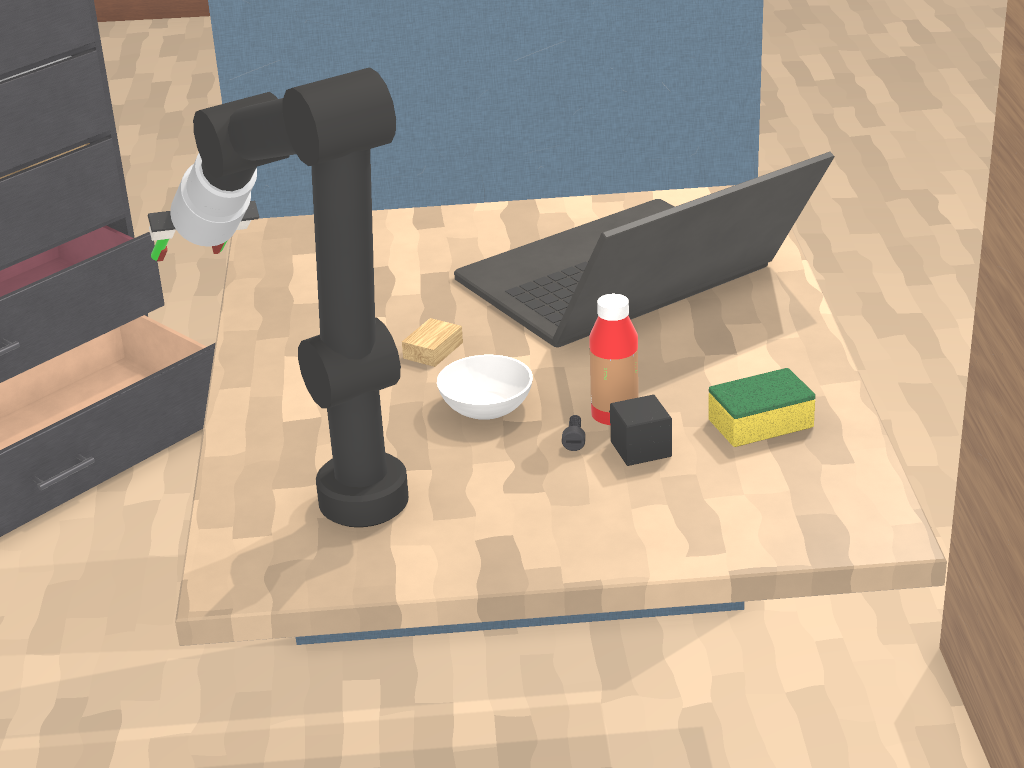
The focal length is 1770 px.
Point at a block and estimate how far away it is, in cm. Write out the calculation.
Location: (432, 342)
Endpoints: (411, 360), (453, 324)
Apparent span = √((453 − 411)² + (360 − 324)²) = 55 px
Physical span ≈ 6.1 cm
Distance from the camera = focal length × physical span ÷ apparent span = 1770 × 6.1 ÷ 55 = 196.3 cm
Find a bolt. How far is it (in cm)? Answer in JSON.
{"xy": [574, 435], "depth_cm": 170.1}
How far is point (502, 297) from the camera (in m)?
1.957
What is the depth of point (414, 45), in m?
2.224
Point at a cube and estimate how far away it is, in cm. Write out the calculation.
Location: (641, 430)
Endpoints: (635, 398), (647, 461)
Apparent span = √((647 − 635)² + (461 − 398)²) = 64 px
Physical span ≈ 6.2 cm
Distance from the camera = focal length × physical span ÷ apparent span = 1770 × 6.2 ÷ 64 = 171.5 cm
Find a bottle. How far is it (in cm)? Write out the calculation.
Location: (612, 356)
Endpoints: (613, 294), (613, 402)
Apparent span = 402 − 294 = 108 px
Physical span ≈ 10.7 cm
Distance from the camera = focal length × physical span ÷ apparent span = 1770 × 10.7 ÷ 108 = 175.4 cm
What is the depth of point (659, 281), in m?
1.885
